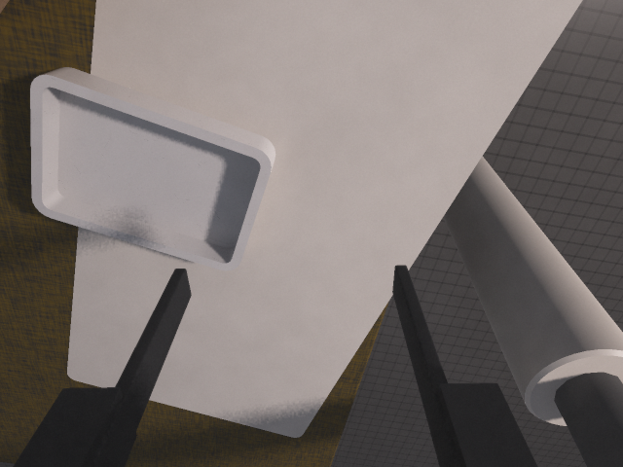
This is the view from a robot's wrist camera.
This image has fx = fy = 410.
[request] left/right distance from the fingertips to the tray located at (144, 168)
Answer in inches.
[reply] left: 3.7 inches
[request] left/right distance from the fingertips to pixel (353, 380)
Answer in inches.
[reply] right: 1.7 inches
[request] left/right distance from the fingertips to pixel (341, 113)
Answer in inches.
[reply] right: 0.9 inches
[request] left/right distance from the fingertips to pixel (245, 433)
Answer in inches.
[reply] left: 2.2 inches
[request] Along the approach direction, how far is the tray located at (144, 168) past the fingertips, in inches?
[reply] 4.2 inches
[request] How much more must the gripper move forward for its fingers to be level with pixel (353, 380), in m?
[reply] 0.113 metres
